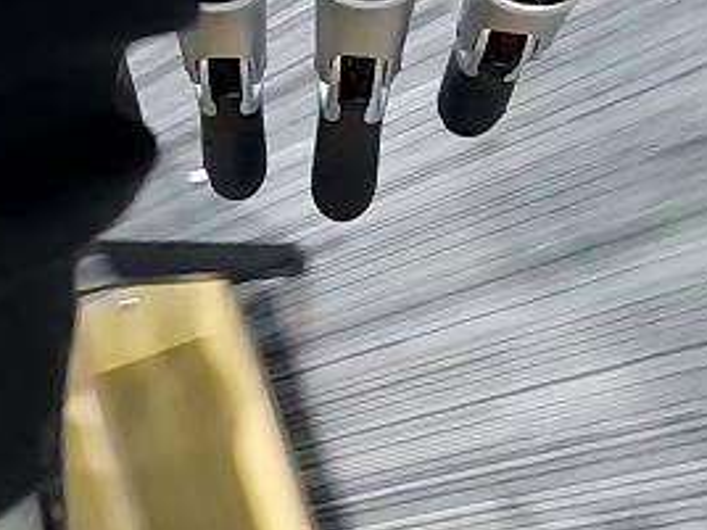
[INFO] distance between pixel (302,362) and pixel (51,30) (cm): 62.3
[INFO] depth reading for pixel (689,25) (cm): 52.6
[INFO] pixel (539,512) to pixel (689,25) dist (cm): 34.7
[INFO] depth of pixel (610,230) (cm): 55.6
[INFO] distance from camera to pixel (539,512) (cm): 59.1
